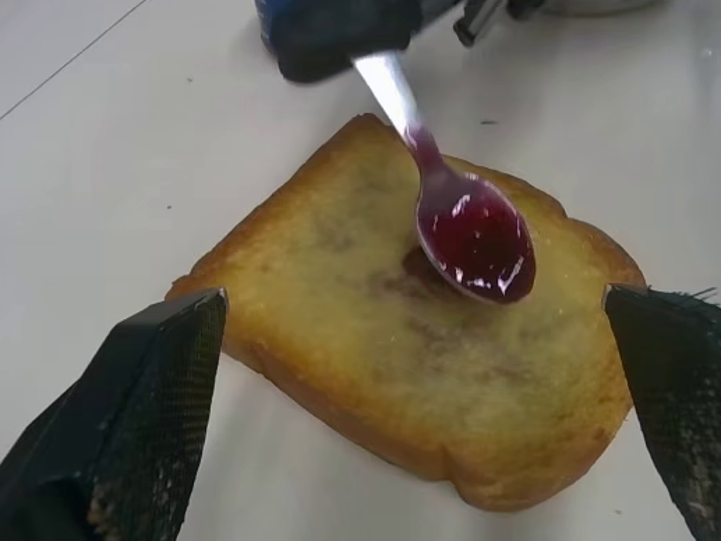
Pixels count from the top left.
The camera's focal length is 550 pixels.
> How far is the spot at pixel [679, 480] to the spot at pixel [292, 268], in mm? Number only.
130
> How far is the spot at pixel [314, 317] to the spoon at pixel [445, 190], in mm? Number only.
56
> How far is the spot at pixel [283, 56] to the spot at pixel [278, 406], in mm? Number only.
114
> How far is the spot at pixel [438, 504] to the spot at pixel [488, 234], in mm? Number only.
83
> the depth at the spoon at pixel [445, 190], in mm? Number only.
160
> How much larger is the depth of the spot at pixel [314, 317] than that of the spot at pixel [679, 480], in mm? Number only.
93
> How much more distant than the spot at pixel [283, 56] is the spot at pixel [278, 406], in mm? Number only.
48
